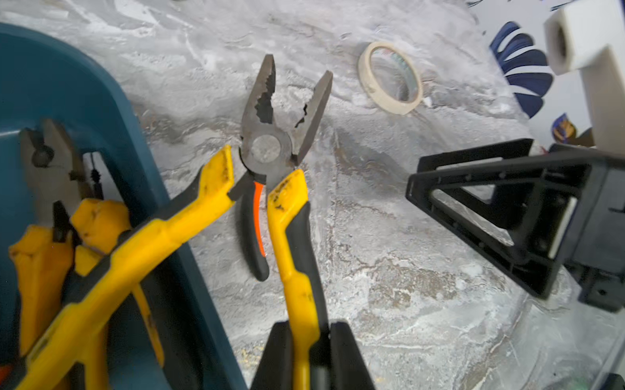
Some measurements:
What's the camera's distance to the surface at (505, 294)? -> approx. 319 millimetres
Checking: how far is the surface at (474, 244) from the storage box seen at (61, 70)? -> approx. 246 millimetres
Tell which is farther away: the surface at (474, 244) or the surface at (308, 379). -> the surface at (474, 244)
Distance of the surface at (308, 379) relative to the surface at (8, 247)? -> approx. 179 millimetres
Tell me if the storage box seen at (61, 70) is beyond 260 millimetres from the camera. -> no
